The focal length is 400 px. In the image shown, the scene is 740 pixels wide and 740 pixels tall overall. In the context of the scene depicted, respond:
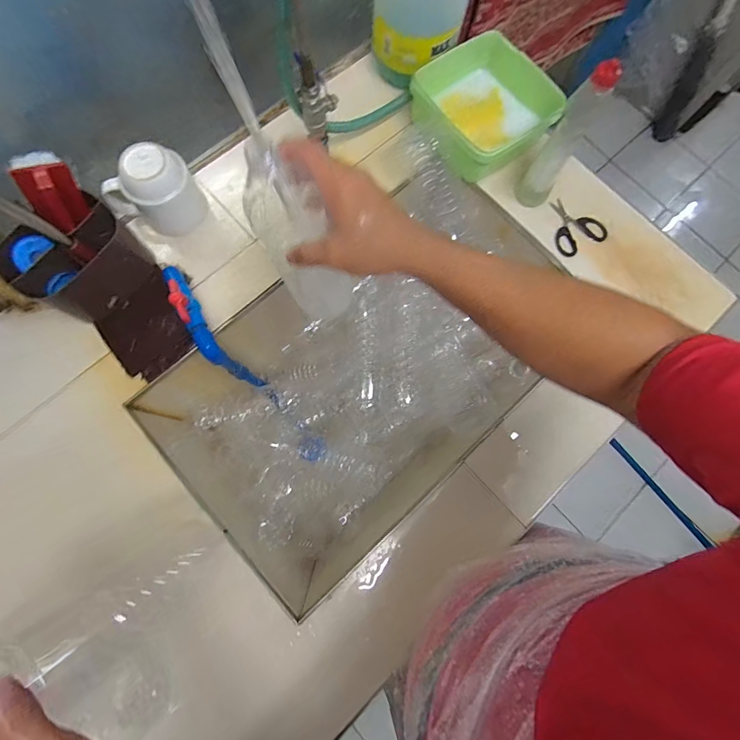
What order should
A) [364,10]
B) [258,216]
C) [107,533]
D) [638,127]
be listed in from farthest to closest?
[638,127] → [364,10] → [107,533] → [258,216]

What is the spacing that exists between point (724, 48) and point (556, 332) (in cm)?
237.4

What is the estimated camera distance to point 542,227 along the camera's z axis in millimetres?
684

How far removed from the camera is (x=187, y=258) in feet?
2.236

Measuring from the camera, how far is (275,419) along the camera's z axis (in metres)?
0.788

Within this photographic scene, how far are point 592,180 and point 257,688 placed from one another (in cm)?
93.3

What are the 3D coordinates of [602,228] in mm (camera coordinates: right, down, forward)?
(399, -243, 681)

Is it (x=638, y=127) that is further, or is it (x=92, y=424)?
(x=638, y=127)

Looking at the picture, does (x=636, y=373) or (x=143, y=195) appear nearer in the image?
(x=636, y=373)

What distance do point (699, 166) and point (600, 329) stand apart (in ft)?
8.117

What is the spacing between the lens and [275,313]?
0.778m

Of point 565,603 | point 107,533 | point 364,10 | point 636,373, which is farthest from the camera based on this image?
point 364,10

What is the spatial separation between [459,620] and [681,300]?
65.1 centimetres

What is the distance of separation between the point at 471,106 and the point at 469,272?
21.28 inches

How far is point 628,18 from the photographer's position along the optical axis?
5.421 ft

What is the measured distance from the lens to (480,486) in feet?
1.876

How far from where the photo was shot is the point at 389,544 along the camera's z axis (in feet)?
1.814

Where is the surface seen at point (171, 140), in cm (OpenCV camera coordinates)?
(-31.1, -36.0, 62.3)

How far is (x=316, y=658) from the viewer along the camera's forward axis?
0.521m

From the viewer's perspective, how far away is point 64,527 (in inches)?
22.90

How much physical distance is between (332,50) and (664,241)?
2.177 feet

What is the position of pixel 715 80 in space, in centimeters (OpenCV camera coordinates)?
(153.1, -128.7, 175.8)

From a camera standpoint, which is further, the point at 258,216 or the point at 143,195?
the point at 143,195
